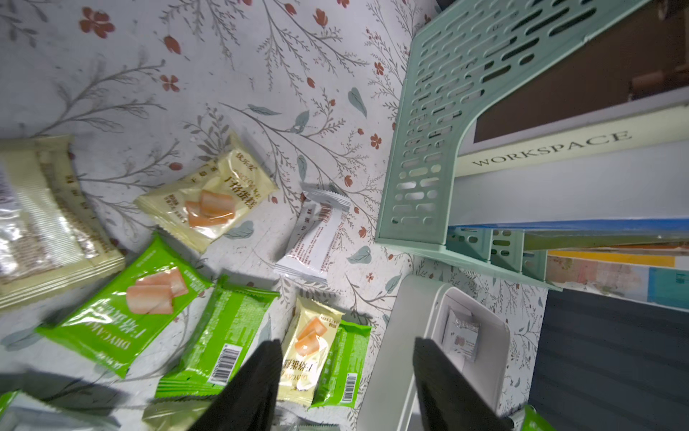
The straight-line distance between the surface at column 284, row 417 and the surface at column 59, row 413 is 0.151 metres.
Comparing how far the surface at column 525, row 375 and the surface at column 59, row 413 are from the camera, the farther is the surface at column 525, row 375.
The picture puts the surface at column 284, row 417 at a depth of 0.219 metres.
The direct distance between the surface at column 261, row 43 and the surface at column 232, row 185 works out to 0.123 metres.
